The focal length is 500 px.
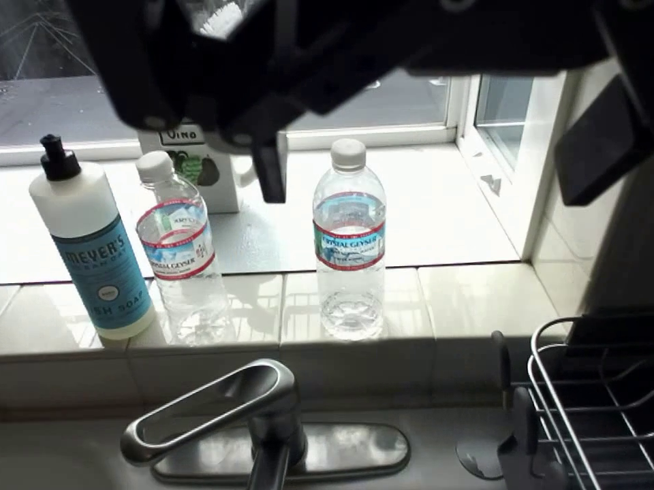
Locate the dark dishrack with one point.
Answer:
(636, 402)

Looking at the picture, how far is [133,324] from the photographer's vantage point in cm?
52.4

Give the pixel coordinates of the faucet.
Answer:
(278, 421)

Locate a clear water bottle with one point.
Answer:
(349, 239)

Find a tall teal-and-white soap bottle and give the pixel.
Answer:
[97,258]

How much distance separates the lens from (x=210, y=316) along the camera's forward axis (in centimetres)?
53.8

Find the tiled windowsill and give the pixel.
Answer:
(473, 300)

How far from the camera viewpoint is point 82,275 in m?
0.476

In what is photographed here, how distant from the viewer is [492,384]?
54.4cm

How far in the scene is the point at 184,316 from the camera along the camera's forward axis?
0.533m
